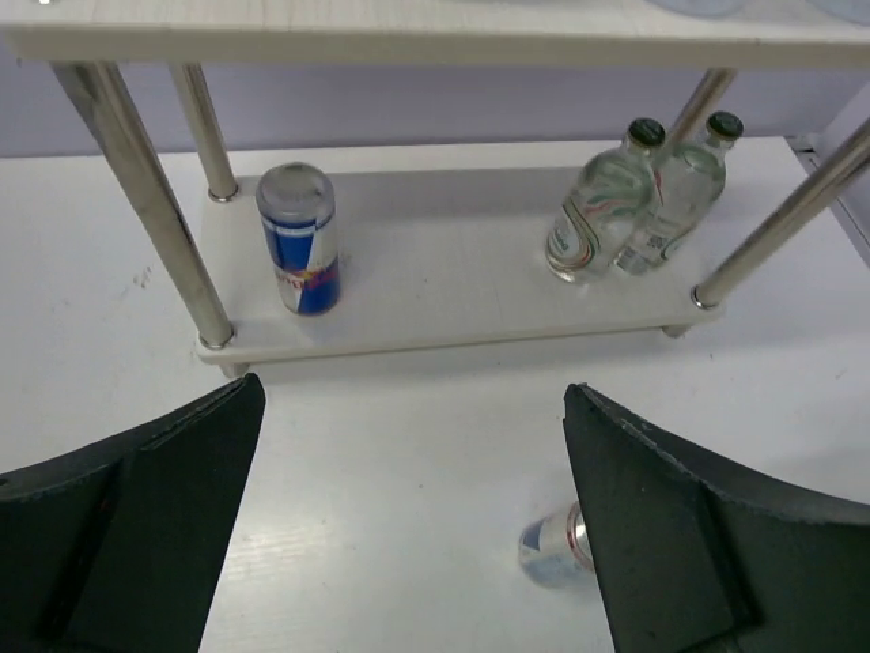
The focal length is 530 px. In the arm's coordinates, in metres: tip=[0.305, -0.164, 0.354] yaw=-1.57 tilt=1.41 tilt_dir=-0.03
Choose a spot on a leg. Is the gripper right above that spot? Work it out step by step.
Leg: pixel (95, 87)
Spot straight below the gripper: (369, 554)
Offset right in the picture ≈ -0.140 m
Offset up in the picture ≈ 0.145 m
Picture right, in the arm's axes = (cos(yaw), sin(yaw)) = (cos(-1.57), sin(-1.57)) = (0.001, -1.000)
Picture up, in the arm's axes = (-sin(yaw), cos(yaw)) = (1.000, 0.001)
Move = offset right · picture right + offset up · picture up = -0.140 · (0.001, -1.000) + 0.145 · (1.000, 0.001) = (0.145, 0.140) m
Target = tip + move = (0.305, -0.164) + (0.145, 0.140) = (0.450, -0.024) m
Distance to move = √(0.145² + 0.140²) = 0.202 m
Lined up (within 0.02 m)? 0.202 ≥ 0.02, so no
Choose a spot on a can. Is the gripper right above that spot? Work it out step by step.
Can: pixel (294, 193)
Spot straight below the gripper: (369, 554)
Offset right in the picture ≈ -0.072 m
Offset up in the picture ≈ 0.199 m
Picture right, in the arm's axes = (cos(yaw), sin(yaw)) = (cos(-1.57), sin(-1.57)) = (0.001, -1.000)
Picture up, in the arm's axes = (-sin(yaw), cos(yaw)) = (1.000, 0.001)
Move = offset right · picture right + offset up · picture up = -0.072 · (0.001, -1.000) + 0.199 · (1.000, 0.001) = (0.199, 0.072) m
Target = tip + move = (0.305, -0.164) + (0.199, 0.072) = (0.504, -0.092) m
Distance to move = √(0.199² + 0.072²) = 0.212 m
Lined up (within 0.02 m)? 0.212 ≥ 0.02, so no
